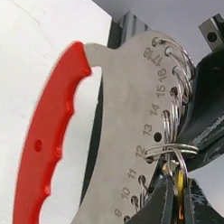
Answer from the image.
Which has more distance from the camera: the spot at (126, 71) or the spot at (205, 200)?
spot at (126, 71)
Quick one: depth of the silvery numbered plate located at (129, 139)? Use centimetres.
15.8
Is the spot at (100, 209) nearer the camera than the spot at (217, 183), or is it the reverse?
spot at (100, 209)
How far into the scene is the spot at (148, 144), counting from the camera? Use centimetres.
15.4
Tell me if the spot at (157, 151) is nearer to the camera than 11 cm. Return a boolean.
False
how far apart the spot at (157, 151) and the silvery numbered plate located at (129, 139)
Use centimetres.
1.5
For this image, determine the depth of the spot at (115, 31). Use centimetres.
64.9
